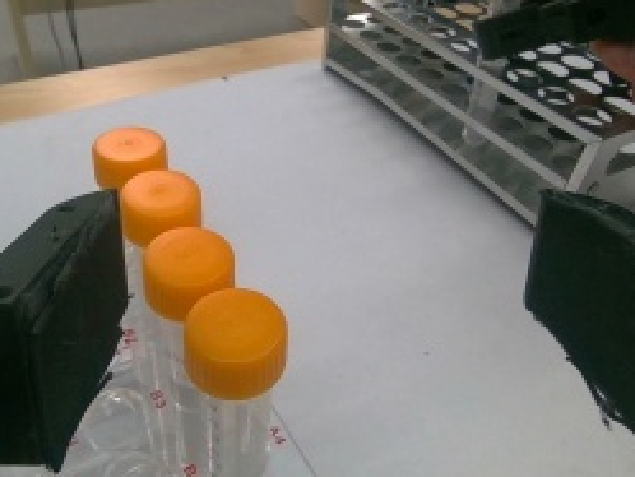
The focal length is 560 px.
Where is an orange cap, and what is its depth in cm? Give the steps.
Location: (235, 327)
Opposite edges: (235, 289), (235, 399)
Size in the image = 399 - 289 = 110 px
Actual size ≈ 2.2 cm
Depth = focal length · actual size / size in the image = 560 · 2.2 / 110 = 11.2 cm
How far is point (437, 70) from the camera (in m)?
0.38
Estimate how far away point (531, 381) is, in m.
0.24
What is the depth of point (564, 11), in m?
0.25
